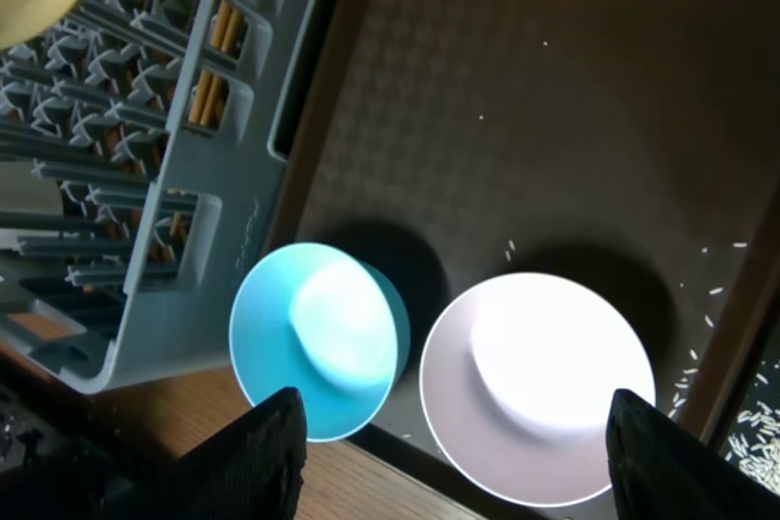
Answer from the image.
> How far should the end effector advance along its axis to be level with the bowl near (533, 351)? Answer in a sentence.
The fingertips would draw level with the bowl near (533, 351) after a forward move of 15.3 cm.
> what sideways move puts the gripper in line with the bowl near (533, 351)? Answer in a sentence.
Measured left/right from the fingertips, the bowl near (533, 351) sits 4.7 cm to the right.
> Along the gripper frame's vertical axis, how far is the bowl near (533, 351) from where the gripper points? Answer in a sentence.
For the arm to point straight at the bowl near (533, 351), its up/down shift in the tool frame is 9.1 cm down.
